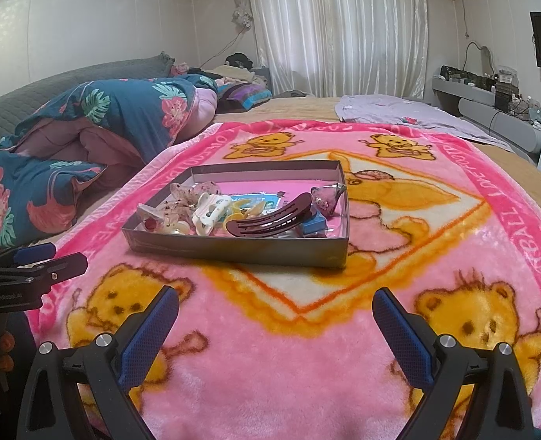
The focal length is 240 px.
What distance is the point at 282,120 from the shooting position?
30.76 inches

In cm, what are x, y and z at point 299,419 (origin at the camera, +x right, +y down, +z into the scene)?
(2.0, 14.2, 12.7)

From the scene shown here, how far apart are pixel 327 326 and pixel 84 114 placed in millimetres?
729

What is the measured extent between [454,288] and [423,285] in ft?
0.125

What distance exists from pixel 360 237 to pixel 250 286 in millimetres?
152

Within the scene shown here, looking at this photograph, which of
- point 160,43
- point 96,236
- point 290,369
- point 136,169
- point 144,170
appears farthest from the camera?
point 160,43

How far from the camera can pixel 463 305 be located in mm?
170

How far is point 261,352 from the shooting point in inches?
6.85

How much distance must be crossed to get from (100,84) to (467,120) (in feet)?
8.418

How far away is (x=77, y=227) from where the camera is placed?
15.08 inches

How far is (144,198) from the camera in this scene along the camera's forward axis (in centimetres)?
47.3

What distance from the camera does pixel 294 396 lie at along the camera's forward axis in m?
0.141

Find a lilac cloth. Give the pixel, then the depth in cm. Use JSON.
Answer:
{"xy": [403, 116], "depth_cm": 84.6}

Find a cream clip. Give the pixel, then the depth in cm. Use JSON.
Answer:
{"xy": [209, 210], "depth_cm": 32.3}

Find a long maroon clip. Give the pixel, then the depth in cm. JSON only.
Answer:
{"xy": [270, 220], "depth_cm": 28.2}

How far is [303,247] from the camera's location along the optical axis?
240mm

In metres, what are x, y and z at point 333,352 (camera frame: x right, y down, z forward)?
(0.050, 0.106, 0.166)

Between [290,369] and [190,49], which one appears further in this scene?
[190,49]

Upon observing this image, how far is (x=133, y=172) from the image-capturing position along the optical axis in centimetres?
65.1

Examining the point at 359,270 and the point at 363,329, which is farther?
the point at 359,270
